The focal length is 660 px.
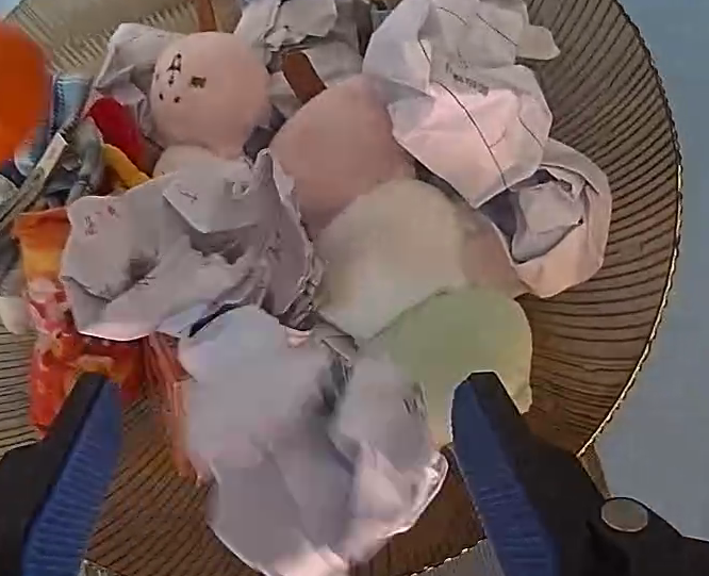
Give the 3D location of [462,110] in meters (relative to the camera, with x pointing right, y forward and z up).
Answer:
(0.028, 0.161, 0.044)

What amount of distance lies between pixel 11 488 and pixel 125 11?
232 millimetres

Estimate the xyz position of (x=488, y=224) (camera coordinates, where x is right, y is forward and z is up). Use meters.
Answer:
(0.039, 0.189, 0.018)

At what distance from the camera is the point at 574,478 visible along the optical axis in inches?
3.48

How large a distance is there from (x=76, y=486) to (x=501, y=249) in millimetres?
136

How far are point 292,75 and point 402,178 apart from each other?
0.052 m

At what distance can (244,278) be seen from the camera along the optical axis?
15.9cm

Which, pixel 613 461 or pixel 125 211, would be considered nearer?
pixel 125 211

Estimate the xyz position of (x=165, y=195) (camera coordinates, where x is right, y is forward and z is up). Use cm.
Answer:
(-4.8, 16.2, 2.3)

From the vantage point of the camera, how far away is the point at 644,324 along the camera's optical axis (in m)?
0.165

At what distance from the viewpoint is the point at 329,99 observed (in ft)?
0.627

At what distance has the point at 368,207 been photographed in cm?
18.5

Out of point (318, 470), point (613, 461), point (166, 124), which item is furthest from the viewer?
point (613, 461)

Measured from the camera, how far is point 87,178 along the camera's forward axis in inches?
7.69

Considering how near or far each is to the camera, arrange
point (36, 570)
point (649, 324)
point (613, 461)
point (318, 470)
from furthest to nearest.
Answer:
point (613, 461) → point (649, 324) → point (318, 470) → point (36, 570)

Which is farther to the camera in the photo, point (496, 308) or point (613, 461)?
point (613, 461)

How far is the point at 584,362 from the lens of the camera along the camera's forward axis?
181 mm

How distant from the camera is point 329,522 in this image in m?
0.139

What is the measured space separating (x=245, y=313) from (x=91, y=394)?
0.199ft

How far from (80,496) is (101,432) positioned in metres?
0.014

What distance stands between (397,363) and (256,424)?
0.152ft

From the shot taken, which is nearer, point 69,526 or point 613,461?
point 69,526

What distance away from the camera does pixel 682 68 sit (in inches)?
10.24
